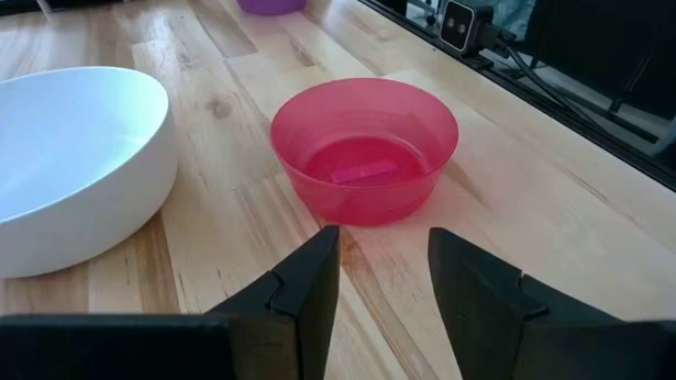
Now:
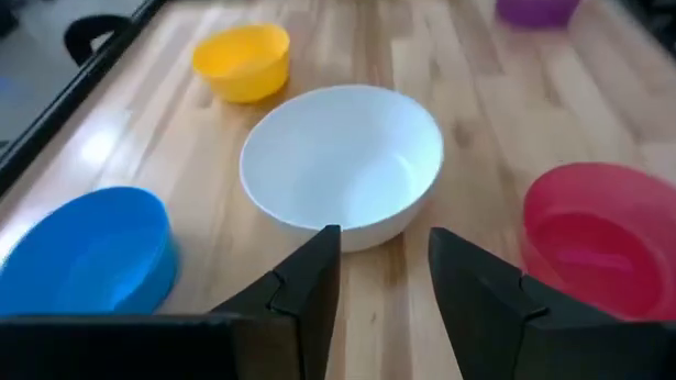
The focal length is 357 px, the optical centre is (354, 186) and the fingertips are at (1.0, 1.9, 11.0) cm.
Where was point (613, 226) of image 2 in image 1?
[371, 140]
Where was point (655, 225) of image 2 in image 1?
[400, 123]
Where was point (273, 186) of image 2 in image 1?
out of view
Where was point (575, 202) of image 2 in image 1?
[332, 128]
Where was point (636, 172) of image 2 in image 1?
[369, 79]
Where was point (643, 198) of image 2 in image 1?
[381, 102]
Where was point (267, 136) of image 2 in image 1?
out of view
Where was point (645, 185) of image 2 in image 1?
[379, 88]
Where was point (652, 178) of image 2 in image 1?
[383, 80]
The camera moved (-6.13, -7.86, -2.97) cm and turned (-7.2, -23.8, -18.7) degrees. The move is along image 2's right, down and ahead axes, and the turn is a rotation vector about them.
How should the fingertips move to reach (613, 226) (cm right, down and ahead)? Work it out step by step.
Same point in image 1: (371, 140)
Lens distortion: small
Without the rotation = (371, 140) rotated by (7.2, 23.8, 18.7) degrees = (557, 121)
Shift in y = 121 − 226 = -105 px
Pixels from centre = 121 − 186 = -65 px
Depth = (focal length × move down − pixels from centre × move ahead) / shift = (357 × (-7.86) − (-65) × (-2.97)) / (-105) = (-2806.02 − 193.05) / (-105) = -2999.07 / (-105) = 28.6 cm
Right of the camera ≈ 21.0 cm
Down from the camera ≈ 3.3 cm
From the fingertips = (right, down, depth) − fingertips = (21.0, 3.3, 28.6) − (1.0, 1.9, 11.0) = (20.0, 1.4, 17.6) cm
Would the fingertips close on that exact spot? no
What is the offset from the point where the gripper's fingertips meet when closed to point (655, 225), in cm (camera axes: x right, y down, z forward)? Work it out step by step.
Same point in image 1: (400, 123)
Lens distortion: small
Without the rotation = (400, 123) rotated by (7.2, 23.8, 18.7) degrees = (603, 110)
Shift in y = 110 − 225 = -115 px
Pixels from centre = 110 − 186 = -76 px
Depth = (focal length × move down − pixels from centre × move ahead) / shift = (357 × (-7.86) − (-76) × (-2.97)) / (-115) = (-2806.02 − 225.72) / (-115) = -3031.74 / (-115) = 26.4 cm
Right of the camera ≈ 22.6 cm
Down from the camera ≈ 2.9 cm
From the fingertips = (right, down, depth) − fingertips = (22.6, 2.9, 26.4) − (1.0, 1.9, 11.0) = (21.6, 1.0, 15.4) cm
Would the fingertips close on that exact spot? no
